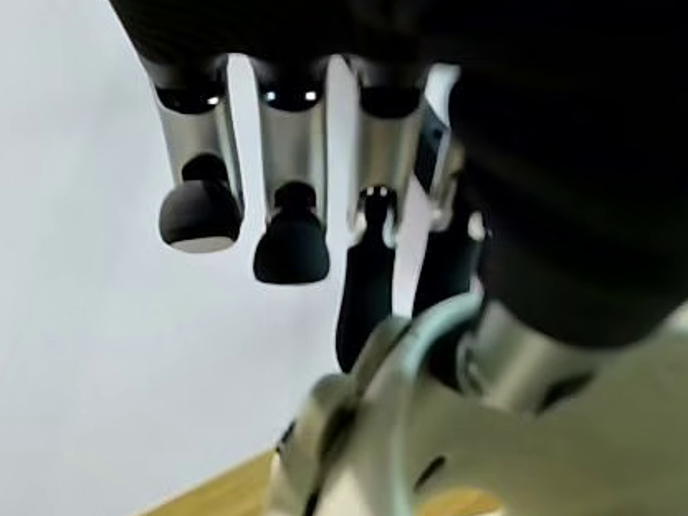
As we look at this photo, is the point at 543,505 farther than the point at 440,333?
Yes

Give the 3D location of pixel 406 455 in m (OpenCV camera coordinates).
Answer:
(0.011, 0.036, 0.089)

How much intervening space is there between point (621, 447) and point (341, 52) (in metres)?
0.10

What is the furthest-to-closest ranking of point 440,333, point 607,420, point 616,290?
1. point 607,420
2. point 440,333
3. point 616,290

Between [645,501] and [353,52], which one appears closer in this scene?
[353,52]

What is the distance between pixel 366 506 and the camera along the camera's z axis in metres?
0.07

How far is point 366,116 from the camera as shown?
10.9 cm

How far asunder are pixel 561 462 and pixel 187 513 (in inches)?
4.80

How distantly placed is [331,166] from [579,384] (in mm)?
244

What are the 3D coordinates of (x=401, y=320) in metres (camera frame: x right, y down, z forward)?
(0.010, 0.011, 0.086)

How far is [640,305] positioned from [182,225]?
8.7 cm

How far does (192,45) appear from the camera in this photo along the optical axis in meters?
0.08

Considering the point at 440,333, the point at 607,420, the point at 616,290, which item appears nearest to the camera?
the point at 616,290

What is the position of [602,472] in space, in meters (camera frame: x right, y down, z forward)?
(0.059, 0.048, 0.110)

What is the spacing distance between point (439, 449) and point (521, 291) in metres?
0.04

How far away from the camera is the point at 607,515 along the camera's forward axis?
0.11 metres

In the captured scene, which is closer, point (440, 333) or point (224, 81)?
point (440, 333)

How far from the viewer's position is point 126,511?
0.635 feet

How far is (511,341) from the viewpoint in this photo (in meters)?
0.07

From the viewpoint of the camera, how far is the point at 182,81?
103 millimetres

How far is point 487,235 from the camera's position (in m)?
0.07

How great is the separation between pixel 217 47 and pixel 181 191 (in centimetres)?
4.0

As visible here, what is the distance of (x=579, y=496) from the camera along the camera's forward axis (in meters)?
0.11
